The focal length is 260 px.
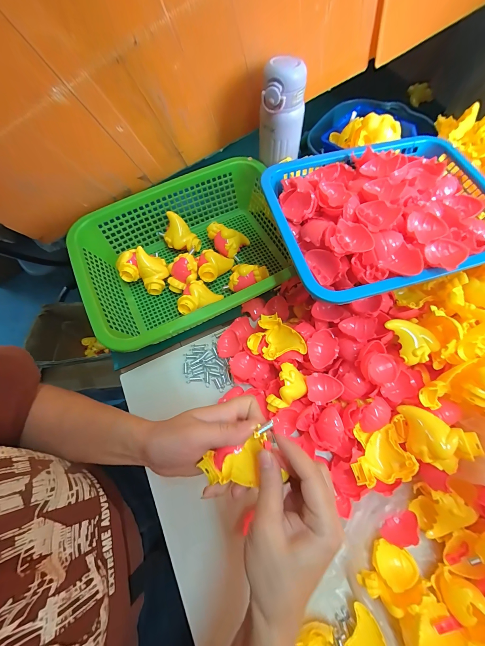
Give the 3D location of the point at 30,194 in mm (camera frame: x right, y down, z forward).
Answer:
(-354, -215, 436)

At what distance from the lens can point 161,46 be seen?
316mm

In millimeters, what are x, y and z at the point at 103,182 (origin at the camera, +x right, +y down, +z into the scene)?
(-245, -249, 461)

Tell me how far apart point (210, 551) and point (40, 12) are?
60.2cm

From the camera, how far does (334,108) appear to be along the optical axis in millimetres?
532

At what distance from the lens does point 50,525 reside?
0.229m

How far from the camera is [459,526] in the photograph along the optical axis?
29.0 centimetres

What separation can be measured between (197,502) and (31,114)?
55.0 cm

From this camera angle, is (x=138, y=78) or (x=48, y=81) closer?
(x=48, y=81)

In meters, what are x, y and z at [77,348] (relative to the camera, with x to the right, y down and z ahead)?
(-0.694, 0.107, 1.095)

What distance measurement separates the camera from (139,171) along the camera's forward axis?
1.526 feet

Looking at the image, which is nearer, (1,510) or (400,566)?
(1,510)

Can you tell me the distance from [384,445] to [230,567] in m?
0.235

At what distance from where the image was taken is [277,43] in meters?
0.370

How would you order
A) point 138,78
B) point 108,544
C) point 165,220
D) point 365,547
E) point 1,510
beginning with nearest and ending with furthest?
point 1,510 → point 108,544 → point 365,547 → point 138,78 → point 165,220

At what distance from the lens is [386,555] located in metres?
0.292

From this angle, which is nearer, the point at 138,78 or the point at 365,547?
the point at 365,547

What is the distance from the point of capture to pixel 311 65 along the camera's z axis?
40.2 cm

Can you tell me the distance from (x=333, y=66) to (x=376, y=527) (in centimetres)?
65.7

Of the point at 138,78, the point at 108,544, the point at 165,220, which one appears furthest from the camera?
the point at 165,220

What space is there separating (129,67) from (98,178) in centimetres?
17.2

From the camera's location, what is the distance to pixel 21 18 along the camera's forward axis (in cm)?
25.2
